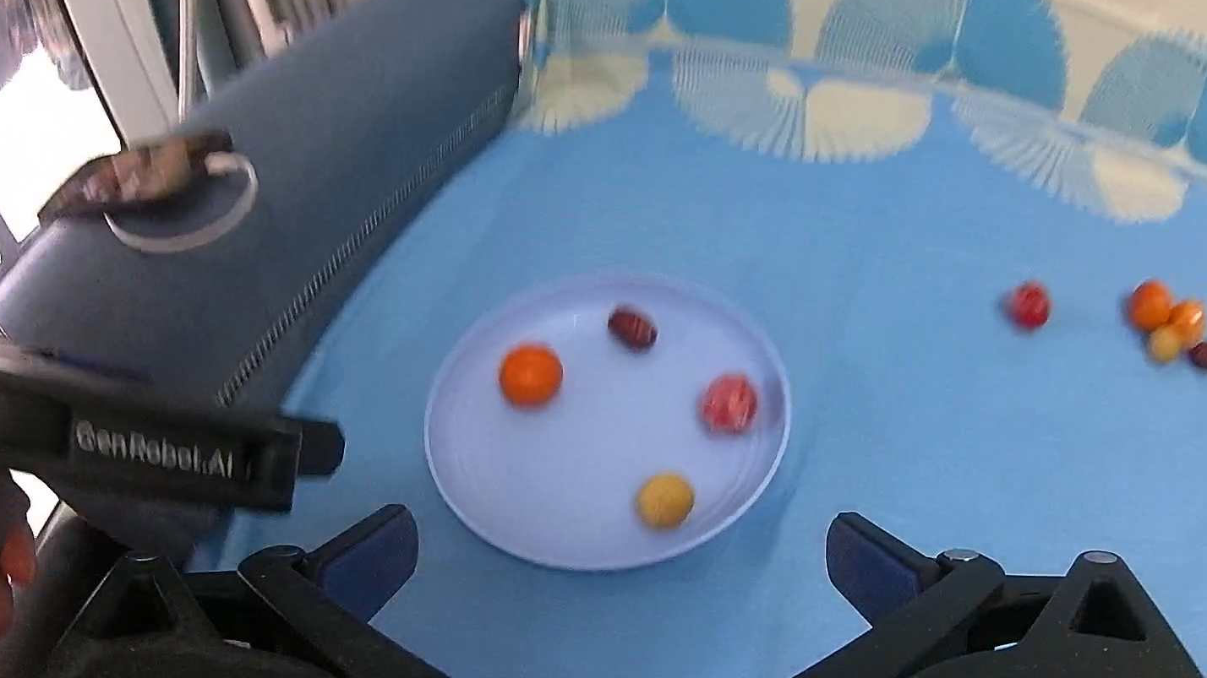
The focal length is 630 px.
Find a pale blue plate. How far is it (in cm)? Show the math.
Location: (545, 484)
Edge pixels: (425, 422), (789, 422)
Size in the image = 789 - 425 = 364 px
Real size ≈ 19.5 cm
Distance = focal length * real size / size in the image = 630 * 19.5 / 364 = 33.8 cm
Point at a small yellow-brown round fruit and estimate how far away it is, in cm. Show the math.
Location: (668, 495)
Edge pixels: (636, 501), (694, 501)
Size in the image = 694 - 636 = 58 px
Real size ≈ 2.8 cm
Distance = focal length * real size / size in the image = 630 * 2.8 / 58 = 30.4 cm
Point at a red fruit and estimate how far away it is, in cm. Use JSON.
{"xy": [1029, 305], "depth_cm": 35.3}
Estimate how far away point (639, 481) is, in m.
0.323
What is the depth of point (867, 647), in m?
0.066
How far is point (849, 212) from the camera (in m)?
0.461
